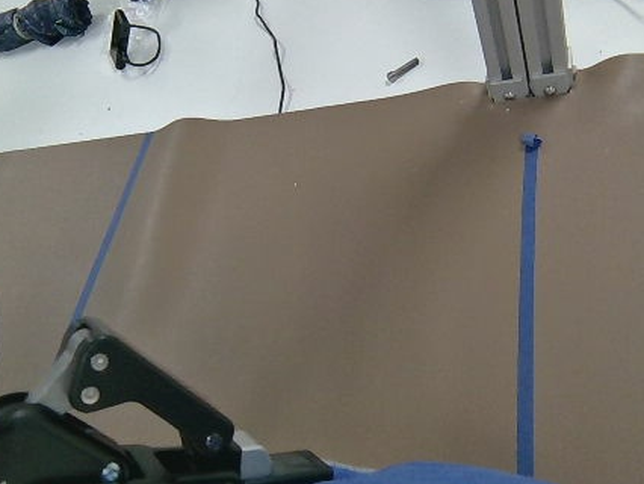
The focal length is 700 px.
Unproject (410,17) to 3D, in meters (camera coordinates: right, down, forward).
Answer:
(0.110, -0.280, 0.878)

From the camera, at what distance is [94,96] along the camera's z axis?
1.039m

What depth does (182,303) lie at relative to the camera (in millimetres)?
601

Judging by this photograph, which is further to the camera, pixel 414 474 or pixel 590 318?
pixel 590 318

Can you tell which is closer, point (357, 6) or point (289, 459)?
point (289, 459)

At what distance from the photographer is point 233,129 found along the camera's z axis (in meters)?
0.710

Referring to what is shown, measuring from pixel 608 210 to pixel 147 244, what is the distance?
403 mm

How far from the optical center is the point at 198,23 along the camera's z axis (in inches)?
41.37

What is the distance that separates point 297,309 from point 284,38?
1.694 ft

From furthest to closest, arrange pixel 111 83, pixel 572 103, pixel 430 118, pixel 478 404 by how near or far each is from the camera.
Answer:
pixel 111 83
pixel 430 118
pixel 572 103
pixel 478 404

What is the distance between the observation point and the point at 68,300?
65.5 cm

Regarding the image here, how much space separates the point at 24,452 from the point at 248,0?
94.5cm

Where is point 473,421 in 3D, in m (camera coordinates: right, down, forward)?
(0.099, 0.117, 0.448)

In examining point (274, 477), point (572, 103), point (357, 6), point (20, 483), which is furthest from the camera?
point (357, 6)

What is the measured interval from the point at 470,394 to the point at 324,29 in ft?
2.013

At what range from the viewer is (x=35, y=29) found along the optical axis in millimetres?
1157

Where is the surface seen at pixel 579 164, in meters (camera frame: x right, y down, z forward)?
(0.198, -0.060, 0.533)

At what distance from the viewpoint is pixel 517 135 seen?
1.868ft

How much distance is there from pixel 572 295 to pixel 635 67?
0.710 ft

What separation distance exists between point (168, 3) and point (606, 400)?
0.930 m

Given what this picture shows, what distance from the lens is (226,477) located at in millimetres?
214

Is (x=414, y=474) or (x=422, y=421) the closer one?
(x=414, y=474)

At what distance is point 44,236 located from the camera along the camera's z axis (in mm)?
720
